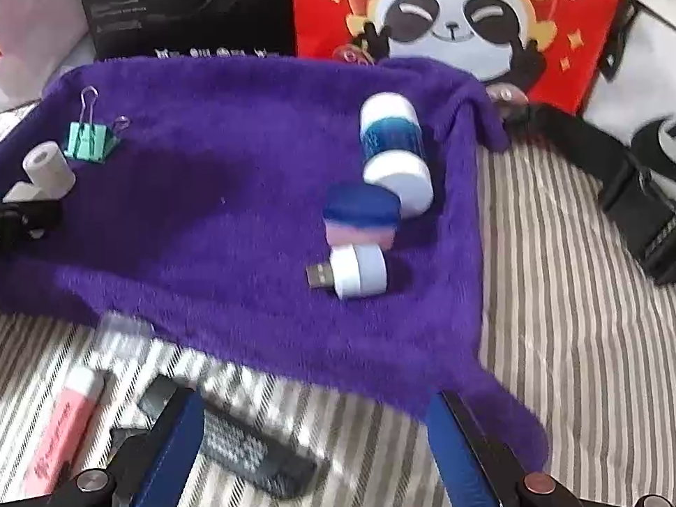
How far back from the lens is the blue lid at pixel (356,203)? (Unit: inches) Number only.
7.5
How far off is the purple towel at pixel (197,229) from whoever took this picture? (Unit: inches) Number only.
9.1
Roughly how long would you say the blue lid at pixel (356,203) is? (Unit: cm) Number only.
3.4
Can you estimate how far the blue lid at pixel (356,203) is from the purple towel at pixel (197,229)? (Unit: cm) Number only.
9.3
